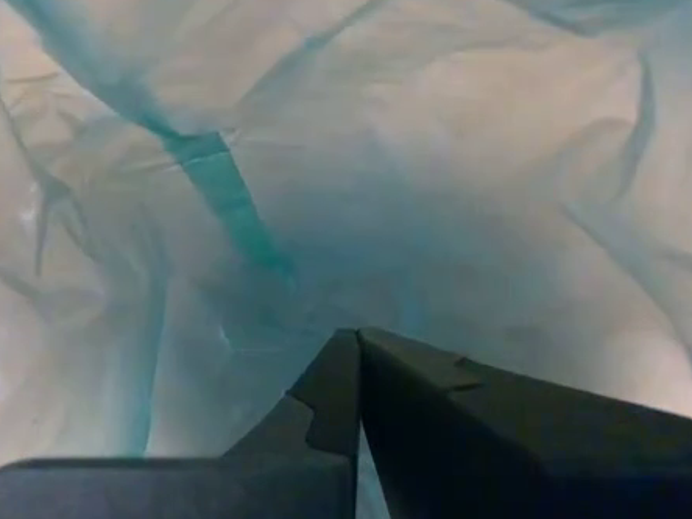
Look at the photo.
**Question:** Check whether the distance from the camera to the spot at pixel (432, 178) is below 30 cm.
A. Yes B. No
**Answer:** A. Yes

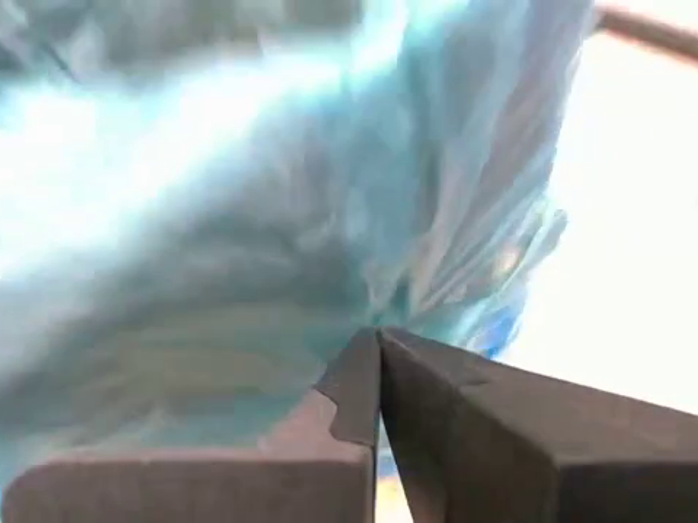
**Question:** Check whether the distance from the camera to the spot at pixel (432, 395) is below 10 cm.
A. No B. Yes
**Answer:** B. Yes

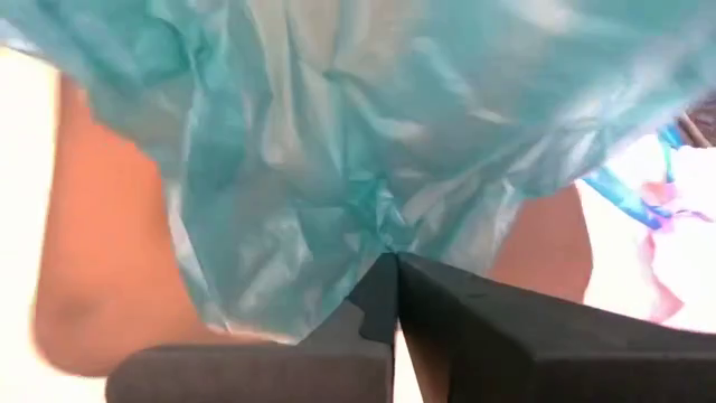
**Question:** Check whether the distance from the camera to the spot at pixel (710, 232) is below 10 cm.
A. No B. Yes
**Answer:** A. No

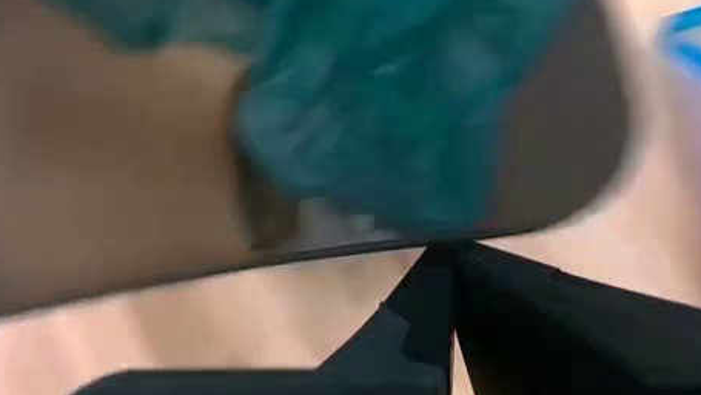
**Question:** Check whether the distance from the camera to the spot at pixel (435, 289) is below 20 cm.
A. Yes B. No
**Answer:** A. Yes

